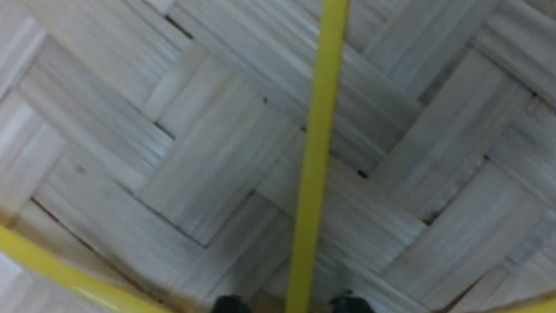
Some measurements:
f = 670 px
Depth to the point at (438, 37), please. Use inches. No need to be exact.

5 in

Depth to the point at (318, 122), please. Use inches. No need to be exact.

5 in

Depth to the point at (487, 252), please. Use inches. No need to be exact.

5 in

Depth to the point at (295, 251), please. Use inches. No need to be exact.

5 in

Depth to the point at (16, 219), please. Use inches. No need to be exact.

5 in

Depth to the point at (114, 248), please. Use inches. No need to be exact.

5 in

